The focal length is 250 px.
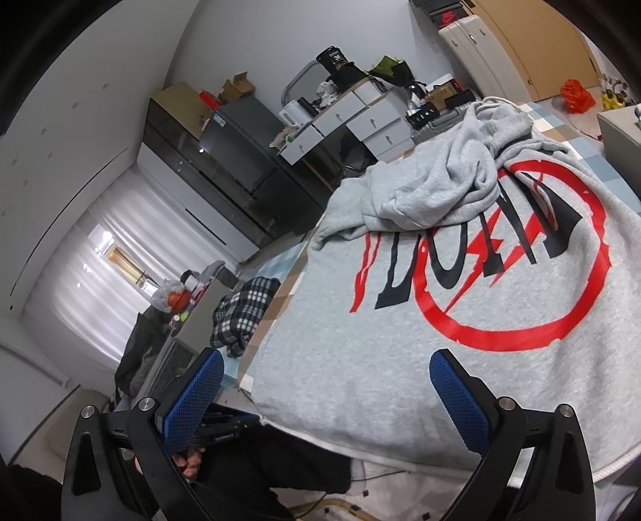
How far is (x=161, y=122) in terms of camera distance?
1775 millimetres

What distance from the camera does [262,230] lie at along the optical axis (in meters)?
2.656

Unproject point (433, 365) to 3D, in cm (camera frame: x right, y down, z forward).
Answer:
(4.9, 4.0, 10.2)

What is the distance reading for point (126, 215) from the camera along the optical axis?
2.436 meters

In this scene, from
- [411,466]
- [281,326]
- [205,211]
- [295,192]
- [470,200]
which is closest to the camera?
[411,466]

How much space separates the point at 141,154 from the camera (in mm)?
2236

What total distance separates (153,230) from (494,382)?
11.865 feet

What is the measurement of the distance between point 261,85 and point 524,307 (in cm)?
236.2

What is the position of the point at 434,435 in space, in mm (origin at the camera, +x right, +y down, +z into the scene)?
(77, 113, 141)

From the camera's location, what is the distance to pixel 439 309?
0.215 metres

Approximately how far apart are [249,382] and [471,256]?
0.366 m

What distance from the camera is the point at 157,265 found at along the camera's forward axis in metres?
2.705

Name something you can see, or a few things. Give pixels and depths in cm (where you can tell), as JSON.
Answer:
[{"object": "grey hoodie", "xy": [460, 320], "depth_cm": 19.1}, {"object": "checked bed", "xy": [591, 158]}]

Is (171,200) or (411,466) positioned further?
(171,200)

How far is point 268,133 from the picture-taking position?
175.0cm

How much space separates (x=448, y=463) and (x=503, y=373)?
7.5cm

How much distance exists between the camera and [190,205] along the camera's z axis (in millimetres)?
2713

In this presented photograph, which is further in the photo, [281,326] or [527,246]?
[281,326]
